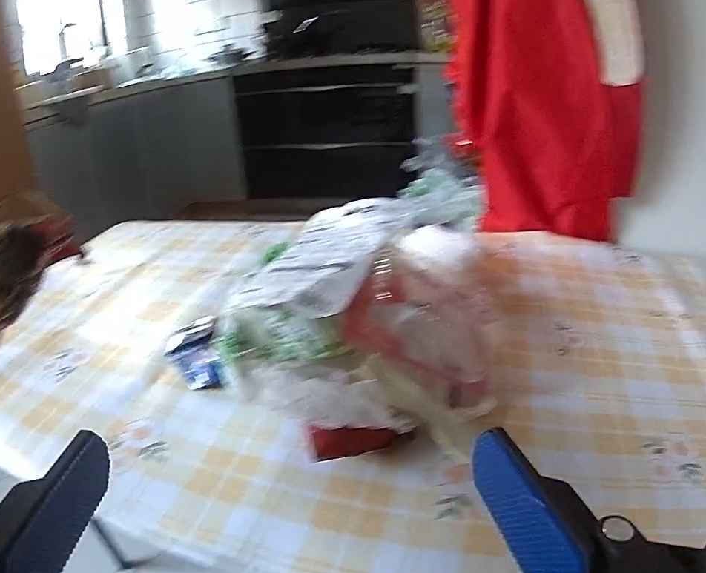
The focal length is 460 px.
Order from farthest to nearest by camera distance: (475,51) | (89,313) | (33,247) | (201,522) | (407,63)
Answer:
(407,63), (475,51), (89,313), (201,522), (33,247)

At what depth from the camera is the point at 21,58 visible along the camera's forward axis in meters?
1.648

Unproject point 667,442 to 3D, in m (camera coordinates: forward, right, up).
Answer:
(0.318, 0.284, -0.130)

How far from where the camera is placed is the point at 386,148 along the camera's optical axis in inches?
82.34

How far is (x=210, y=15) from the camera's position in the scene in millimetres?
2396

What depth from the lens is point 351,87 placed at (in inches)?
77.91

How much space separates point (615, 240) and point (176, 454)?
0.706 m

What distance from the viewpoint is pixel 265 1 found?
2.211 m

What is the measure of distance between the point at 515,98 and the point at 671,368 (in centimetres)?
42.5

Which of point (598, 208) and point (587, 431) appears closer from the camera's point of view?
point (587, 431)

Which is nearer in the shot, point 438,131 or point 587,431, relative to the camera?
point 587,431

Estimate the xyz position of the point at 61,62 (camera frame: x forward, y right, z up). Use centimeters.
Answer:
(175.6, -142.1, 116.8)

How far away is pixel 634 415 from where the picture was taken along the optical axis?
0.352m

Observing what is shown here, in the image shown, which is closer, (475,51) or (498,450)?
(498,450)

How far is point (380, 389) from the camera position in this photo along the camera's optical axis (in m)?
0.332

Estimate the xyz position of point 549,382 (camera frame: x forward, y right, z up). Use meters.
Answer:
(0.404, 0.190, -0.089)

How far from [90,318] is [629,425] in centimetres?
63.7

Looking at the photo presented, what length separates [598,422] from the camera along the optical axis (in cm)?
35.2

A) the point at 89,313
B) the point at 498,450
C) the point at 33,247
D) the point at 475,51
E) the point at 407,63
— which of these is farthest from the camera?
the point at 407,63

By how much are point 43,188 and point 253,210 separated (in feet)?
3.702

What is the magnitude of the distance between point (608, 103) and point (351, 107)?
162.8 cm

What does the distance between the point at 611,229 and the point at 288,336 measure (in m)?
0.587

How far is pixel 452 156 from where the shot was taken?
155.1 cm
